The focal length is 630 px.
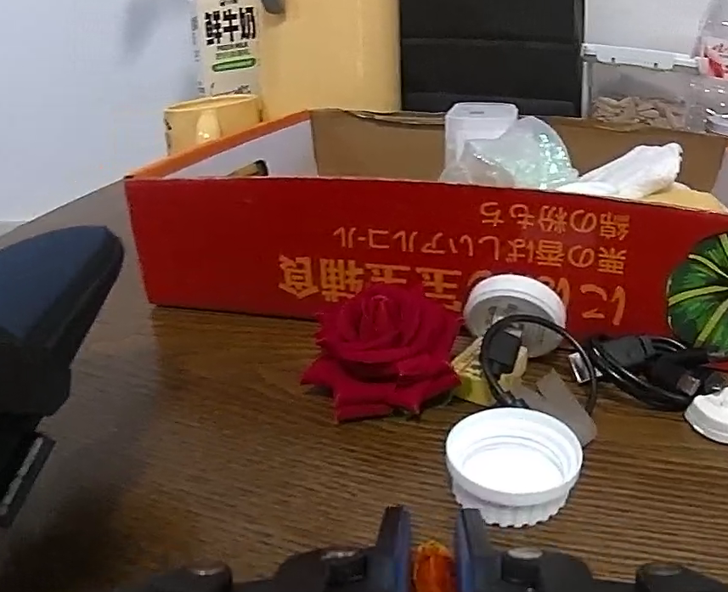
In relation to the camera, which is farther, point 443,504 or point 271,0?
point 271,0

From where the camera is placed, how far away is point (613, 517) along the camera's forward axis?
0.173 m

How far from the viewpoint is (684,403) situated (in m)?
0.214

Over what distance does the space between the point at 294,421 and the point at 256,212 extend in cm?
10.4

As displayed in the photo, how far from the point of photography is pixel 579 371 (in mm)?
238

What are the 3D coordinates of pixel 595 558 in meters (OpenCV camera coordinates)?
(0.065, 0.073, 0.159)

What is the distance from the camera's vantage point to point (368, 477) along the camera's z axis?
201mm

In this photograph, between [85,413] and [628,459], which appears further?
[85,413]

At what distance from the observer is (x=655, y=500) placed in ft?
0.583

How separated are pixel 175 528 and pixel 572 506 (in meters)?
0.125

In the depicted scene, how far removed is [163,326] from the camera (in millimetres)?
315

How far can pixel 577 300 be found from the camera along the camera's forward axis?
252 millimetres

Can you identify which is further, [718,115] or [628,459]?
[718,115]

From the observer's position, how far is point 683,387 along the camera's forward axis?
216mm

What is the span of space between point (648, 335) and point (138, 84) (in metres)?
0.950

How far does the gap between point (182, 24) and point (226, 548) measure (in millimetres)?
910

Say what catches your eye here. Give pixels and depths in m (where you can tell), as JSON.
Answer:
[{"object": "small orange wrapper", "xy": [436, 589]}, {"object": "red box", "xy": [480, 262], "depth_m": 0.260}, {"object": "small white lid", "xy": [727, 419], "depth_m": 0.196}, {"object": "white cap", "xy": [513, 459], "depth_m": 0.179}, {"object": "black cable", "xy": [634, 359]}]

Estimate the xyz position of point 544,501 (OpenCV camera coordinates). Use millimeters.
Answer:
(51, 58, 168)
